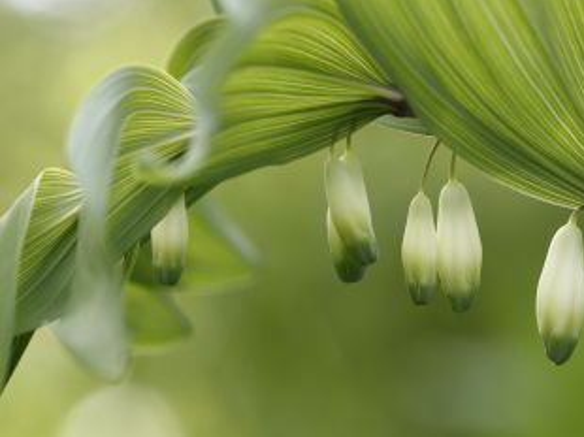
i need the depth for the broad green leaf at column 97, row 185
Estimated at 10.4 inches.

